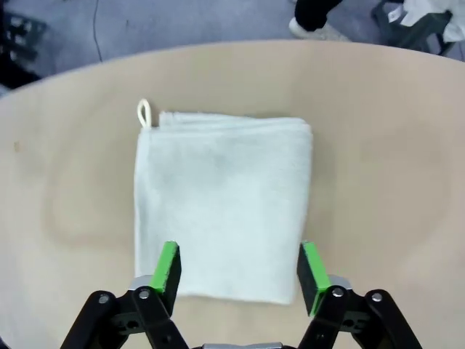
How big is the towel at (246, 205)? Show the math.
Physical size ≈ 19.2 cm
Edges: (134, 196), (307, 210)
Size in the image = √((307 − 134)² + (210 − 196)²) = 174 px
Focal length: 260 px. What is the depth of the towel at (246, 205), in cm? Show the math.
Distance from the camera = focal length × physical size ÷ size in the image = 260 × 19.2 ÷ 174 = 28.7 cm
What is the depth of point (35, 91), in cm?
31.5
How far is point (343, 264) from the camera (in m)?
0.256
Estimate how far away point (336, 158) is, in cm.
25.1
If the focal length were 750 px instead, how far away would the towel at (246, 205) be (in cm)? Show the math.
Distance from the camera = focal length × physical size ÷ size in the image = 750 × 19.2 ÷ 174 = 82.8 cm
